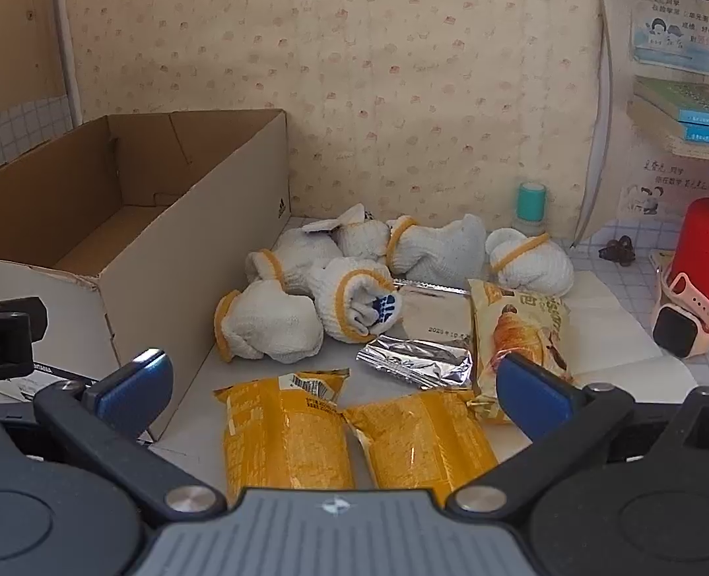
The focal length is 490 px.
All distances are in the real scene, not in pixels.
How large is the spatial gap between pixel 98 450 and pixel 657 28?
1.506 ft

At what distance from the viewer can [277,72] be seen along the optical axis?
441 mm

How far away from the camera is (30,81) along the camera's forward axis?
0.434 m

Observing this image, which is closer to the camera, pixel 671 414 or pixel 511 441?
pixel 671 414

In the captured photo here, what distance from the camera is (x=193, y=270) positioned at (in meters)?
0.308

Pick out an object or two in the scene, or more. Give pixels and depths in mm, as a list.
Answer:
- teal bottle (532,201): 435 mm
- empty cardboard shoe box (7,284): 223 mm
- silver foil packet (416,359): 317 mm
- pink smartwatch (684,320): 302 mm
- croissant snack bag (519,333): 284 mm

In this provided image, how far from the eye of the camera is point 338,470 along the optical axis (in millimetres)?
223

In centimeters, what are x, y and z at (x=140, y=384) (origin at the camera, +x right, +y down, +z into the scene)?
(-4.9, 2.3, 10.5)

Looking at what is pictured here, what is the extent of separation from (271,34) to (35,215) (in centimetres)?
29.2

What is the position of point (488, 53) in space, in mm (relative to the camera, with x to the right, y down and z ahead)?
(120, -204, 388)

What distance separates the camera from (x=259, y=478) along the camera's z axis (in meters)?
0.217

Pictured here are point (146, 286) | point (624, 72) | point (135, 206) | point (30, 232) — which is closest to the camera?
point (146, 286)

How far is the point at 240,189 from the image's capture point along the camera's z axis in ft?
1.242

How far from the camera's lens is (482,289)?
33.7 cm

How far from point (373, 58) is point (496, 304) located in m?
0.253

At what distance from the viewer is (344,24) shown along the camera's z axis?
15.79 inches

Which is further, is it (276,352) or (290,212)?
(290,212)

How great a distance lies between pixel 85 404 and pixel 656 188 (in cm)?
47.5
